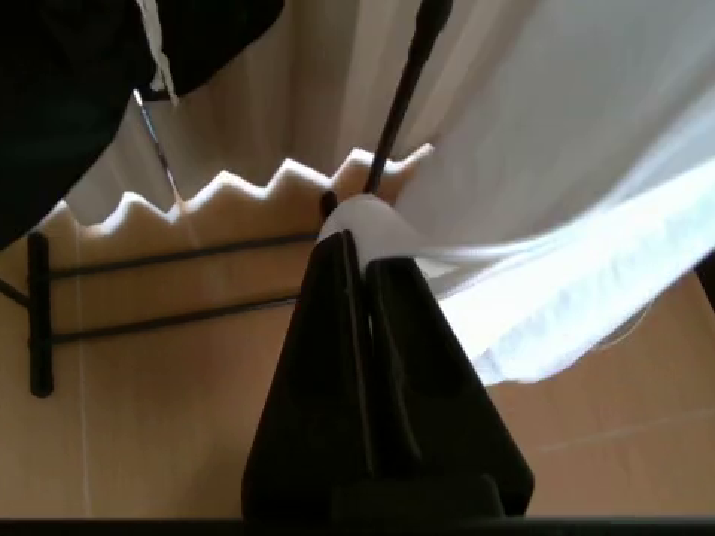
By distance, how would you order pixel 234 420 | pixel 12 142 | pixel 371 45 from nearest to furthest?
pixel 12 142 → pixel 371 45 → pixel 234 420

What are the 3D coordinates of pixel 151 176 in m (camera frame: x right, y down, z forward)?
(-0.465, -0.207, 1.071)

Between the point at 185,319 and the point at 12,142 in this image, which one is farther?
the point at 185,319

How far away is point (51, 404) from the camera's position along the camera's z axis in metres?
1.071

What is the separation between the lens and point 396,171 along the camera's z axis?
1.374 meters

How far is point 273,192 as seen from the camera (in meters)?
1.344

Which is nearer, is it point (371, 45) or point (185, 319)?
point (371, 45)

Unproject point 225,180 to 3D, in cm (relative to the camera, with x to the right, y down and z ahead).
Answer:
(-36.1, -23.9, 132.0)

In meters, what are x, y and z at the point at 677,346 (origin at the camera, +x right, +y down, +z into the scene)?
(0.862, 0.212, 1.374)

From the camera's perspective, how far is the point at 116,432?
3.526ft

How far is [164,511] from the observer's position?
3.386ft

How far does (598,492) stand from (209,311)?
1.036m

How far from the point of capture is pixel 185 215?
128.0cm

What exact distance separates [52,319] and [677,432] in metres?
1.585

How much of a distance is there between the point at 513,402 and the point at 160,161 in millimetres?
1024

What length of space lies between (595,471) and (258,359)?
0.862m

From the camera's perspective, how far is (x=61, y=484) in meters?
1.019

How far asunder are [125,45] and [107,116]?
0.281 feet

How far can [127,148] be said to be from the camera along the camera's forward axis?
38.48 inches

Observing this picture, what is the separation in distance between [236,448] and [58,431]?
405 millimetres

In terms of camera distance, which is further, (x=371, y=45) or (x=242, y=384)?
(x=242, y=384)

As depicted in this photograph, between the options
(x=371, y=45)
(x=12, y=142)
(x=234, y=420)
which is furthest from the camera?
(x=234, y=420)

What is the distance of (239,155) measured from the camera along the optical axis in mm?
1167
